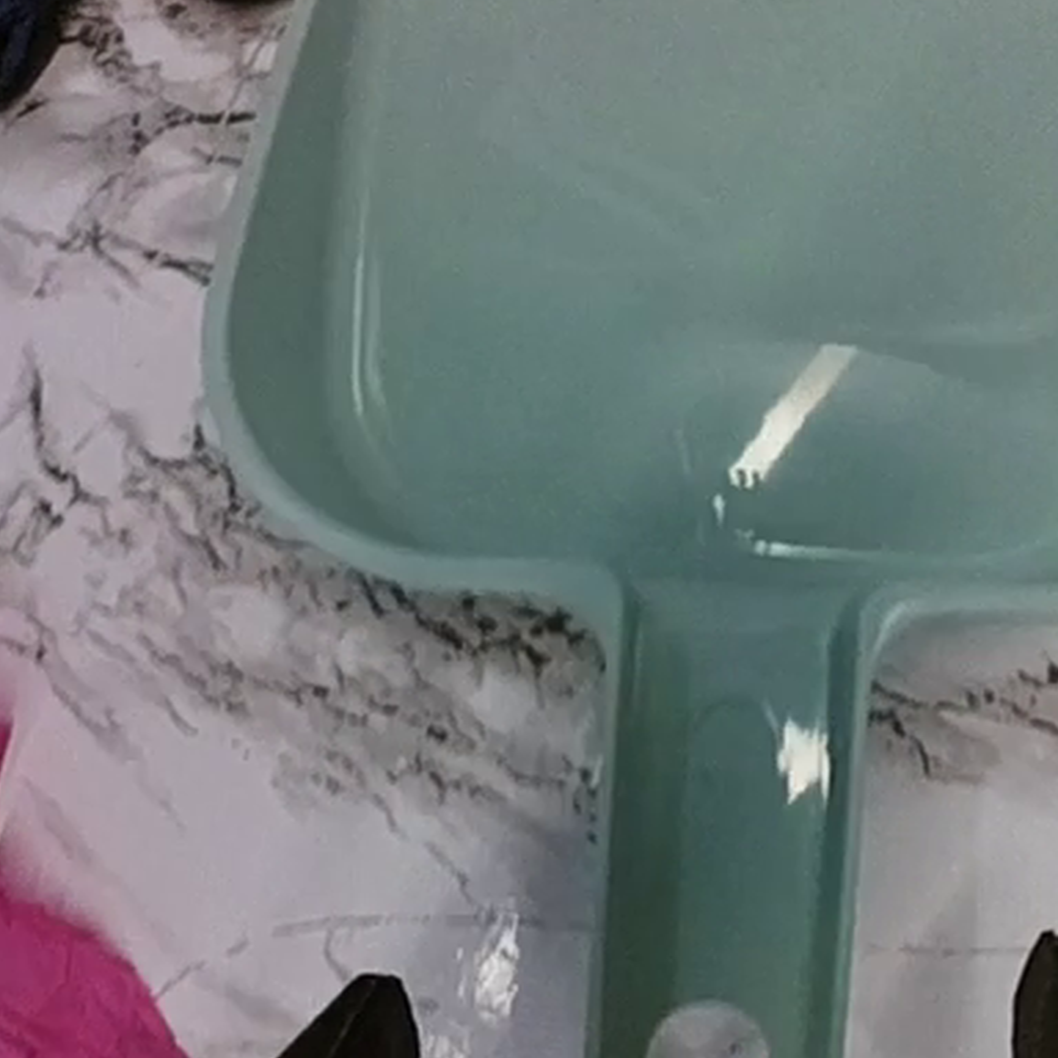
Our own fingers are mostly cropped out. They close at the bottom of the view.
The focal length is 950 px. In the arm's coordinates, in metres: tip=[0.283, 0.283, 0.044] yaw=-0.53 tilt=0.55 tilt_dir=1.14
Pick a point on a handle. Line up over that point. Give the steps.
Handle: at (728, 902)
Where the gripper would land: (694, 939)
Offset right in the image: about 0.005 m
Offset up in the image: about 0.005 m
Image right, in the arm's axes = (cos(yaw), sin(yaw)) = (cos(-0.53), sin(-0.53)) = (0.863, -0.506)
Image up, in the arm's axes = (-sin(yaw), cos(yaw)) = (0.506, 0.863)
Move = offset right * image right + offset up * image up = 0.005 * (0.863, -0.506) + 0.005 * (0.506, 0.863) = (0.007, 0.002) m
New position = tip + move = (0.283, 0.283) + (0.007, 0.002) = (0.290, 0.285) m
Distance to move = sqrt(0.007^2 + 0.002^2) = 0.007 m
Lined up before the move (within 0.02 m)? 0.007 < 0.02, so yes
